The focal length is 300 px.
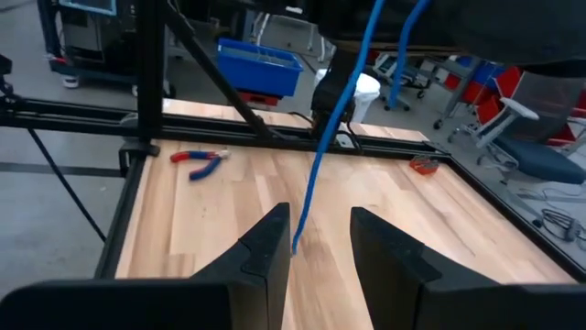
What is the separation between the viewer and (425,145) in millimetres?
809

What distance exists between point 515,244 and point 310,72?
377.2cm

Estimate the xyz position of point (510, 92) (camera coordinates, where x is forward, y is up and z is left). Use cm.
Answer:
(260.8, 66.4, -192.3)

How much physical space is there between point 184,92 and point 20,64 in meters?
1.157

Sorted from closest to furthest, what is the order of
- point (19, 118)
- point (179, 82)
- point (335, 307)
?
point (335, 307) < point (19, 118) < point (179, 82)

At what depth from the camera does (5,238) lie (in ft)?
3.673

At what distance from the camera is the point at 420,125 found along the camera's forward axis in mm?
3372

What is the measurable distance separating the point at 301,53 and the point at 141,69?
15.544ft

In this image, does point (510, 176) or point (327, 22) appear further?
point (510, 176)

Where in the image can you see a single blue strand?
(331, 128)

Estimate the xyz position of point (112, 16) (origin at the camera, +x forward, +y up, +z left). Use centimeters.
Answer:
(199.5, 101.9, 124.0)

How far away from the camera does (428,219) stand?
55.7 centimetres

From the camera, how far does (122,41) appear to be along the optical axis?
7.547ft

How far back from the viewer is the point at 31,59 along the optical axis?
2.304m

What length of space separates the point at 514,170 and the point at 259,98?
172.4cm

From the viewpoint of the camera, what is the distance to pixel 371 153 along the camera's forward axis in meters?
0.709

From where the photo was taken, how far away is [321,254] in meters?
0.422

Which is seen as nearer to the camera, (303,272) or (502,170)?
(303,272)
